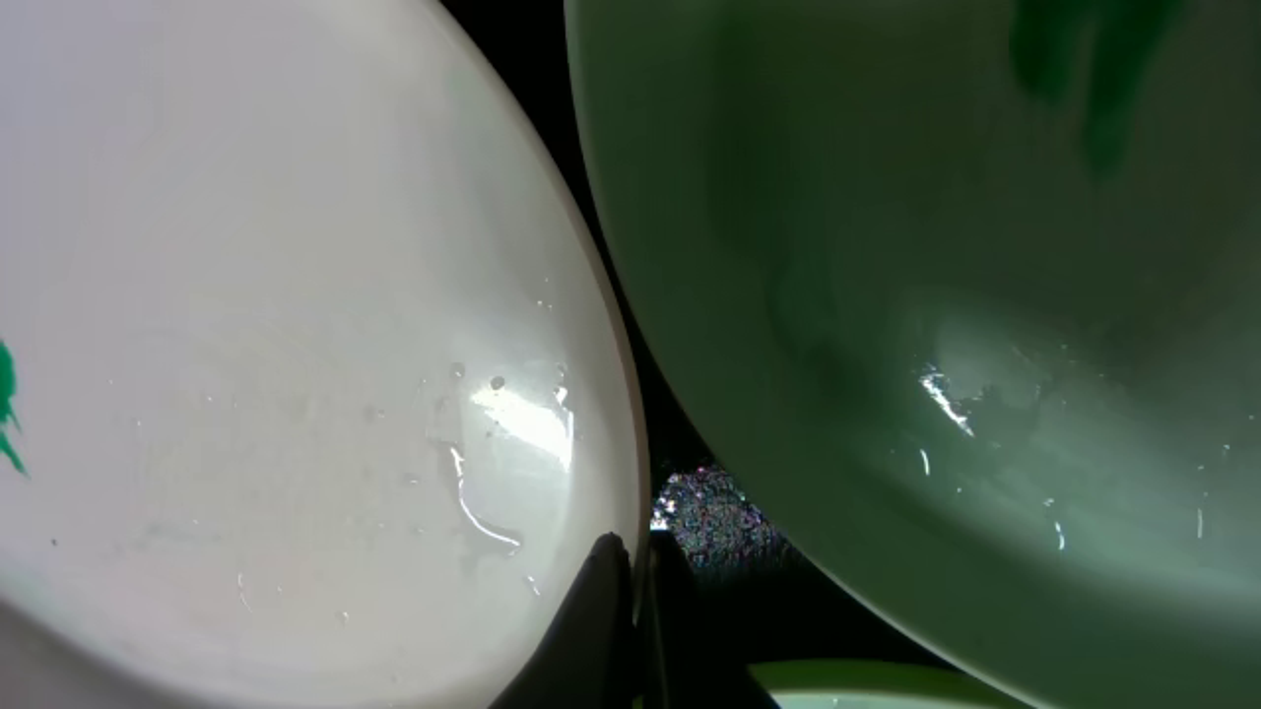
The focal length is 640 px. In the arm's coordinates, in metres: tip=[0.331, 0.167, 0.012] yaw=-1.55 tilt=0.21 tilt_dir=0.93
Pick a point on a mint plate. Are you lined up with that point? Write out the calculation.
Mint plate: pixel (946, 258)
Spot straight below the gripper: (644, 511)
Gap right in the picture ≈ 0.042 m
Gap up in the picture ≈ 0.048 m
Picture right, in the arm's axes = (cos(yaw), sin(yaw)) = (cos(-1.55), sin(-1.55)) = (0.021, -1.000)
Picture up, in the arm's axes = (-sin(yaw), cos(yaw)) = (1.000, 0.021)
Move = gap right × picture right + gap up × picture up = 0.042 × (0.021, -1.000) + 0.048 × (1.000, 0.021) = (0.049, -0.041) m
Goal = tip + move = (0.331, 0.167) + (0.049, -0.041) = (0.380, 0.126) m
Length of the move = √(0.049² + (-0.041)²) = 0.064 m
Lined up (within 0.02 m)? 0.064 ≥ 0.02, so no
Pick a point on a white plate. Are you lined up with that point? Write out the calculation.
White plate: pixel (259, 335)
Spot straight below the gripper: (644, 511)
Gap right in the picture ≈ -0.067 m
Gap up in the picture ≈ 0.030 m
Picture right, in the arm's axes = (cos(yaw), sin(yaw)) = (cos(-1.55), sin(-1.55)) = (0.021, -1.000)
Picture up, in the arm's axes = (-sin(yaw), cos(yaw)) = (1.000, 0.021)
Move = gap right × picture right + gap up × picture up = -0.067 × (0.021, -1.000) + 0.030 × (1.000, 0.021) = (0.029, 0.068) m
Goal = tip + move = (0.331, 0.167) + (0.029, 0.068) = (0.360, 0.235) m
Length of the move = √(0.029² + 0.068²) = 0.074 m
Lined up (within 0.02 m)? 0.074 ≥ 0.02, so no
